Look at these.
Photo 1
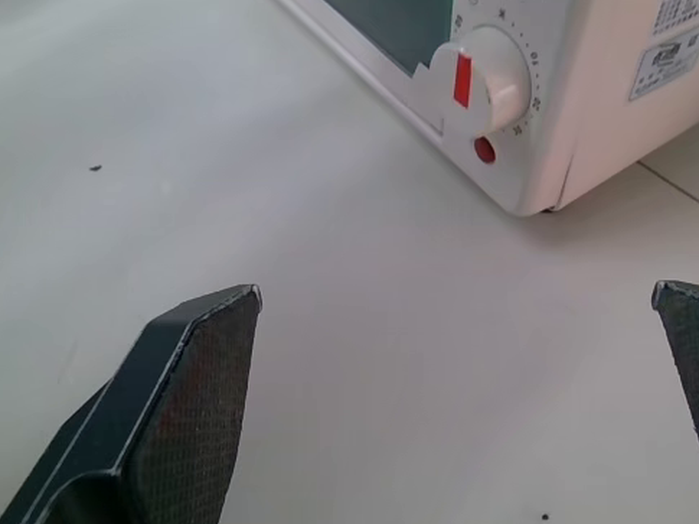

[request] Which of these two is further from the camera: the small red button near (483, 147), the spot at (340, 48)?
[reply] spot at (340, 48)
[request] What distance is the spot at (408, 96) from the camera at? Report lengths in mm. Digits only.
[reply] 284
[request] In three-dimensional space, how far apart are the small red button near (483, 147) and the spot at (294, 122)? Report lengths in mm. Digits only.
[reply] 127
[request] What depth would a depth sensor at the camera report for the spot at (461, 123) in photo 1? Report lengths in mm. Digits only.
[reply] 227
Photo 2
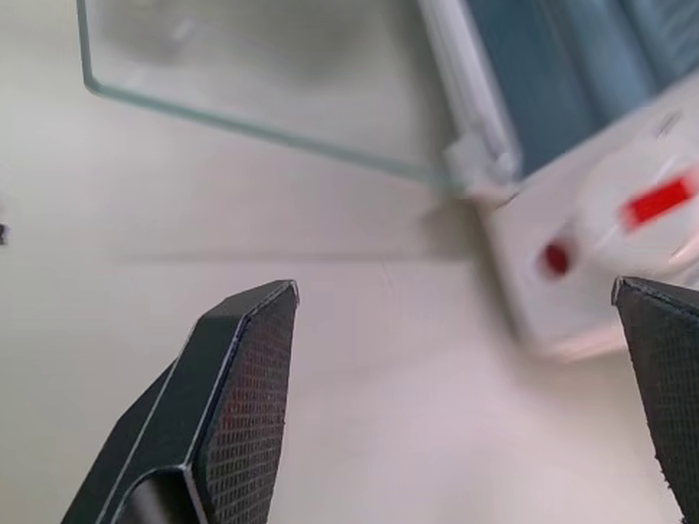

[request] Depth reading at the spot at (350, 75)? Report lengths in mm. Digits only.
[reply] 259
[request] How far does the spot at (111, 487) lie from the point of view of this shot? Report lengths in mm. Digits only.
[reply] 58
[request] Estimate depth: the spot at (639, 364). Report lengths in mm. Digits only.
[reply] 92
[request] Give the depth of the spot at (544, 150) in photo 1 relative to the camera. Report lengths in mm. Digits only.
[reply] 216
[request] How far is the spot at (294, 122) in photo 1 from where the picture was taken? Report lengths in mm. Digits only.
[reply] 331
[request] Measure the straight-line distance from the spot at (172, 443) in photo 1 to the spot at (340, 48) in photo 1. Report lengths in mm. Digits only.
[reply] 303
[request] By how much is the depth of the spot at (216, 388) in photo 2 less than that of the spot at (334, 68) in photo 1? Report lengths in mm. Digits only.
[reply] 290
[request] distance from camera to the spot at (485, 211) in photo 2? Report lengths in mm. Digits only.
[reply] 221
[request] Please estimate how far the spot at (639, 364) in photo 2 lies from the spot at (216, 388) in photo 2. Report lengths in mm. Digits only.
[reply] 68
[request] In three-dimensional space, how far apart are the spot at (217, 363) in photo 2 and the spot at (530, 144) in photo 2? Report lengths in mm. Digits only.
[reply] 177
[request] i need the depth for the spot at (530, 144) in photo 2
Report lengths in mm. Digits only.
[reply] 214
